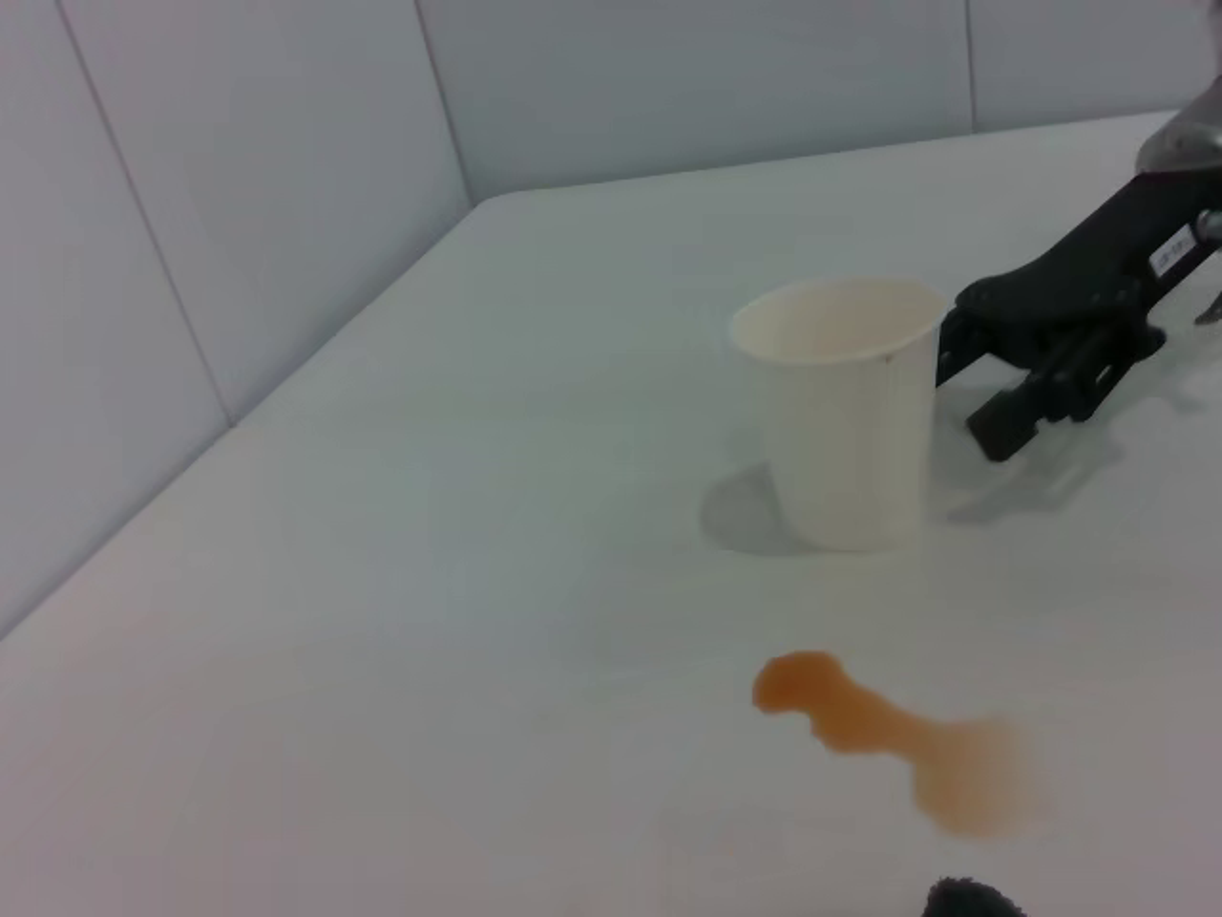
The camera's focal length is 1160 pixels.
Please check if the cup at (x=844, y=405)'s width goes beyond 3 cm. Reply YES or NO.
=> YES
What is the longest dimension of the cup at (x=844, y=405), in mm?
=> Looks like 96 mm.
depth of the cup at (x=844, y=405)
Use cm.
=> I'd estimate 37.2 cm.
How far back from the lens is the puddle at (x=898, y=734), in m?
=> Estimated at 0.331 m.
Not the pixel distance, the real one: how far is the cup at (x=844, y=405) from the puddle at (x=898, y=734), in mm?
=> About 104 mm apart.
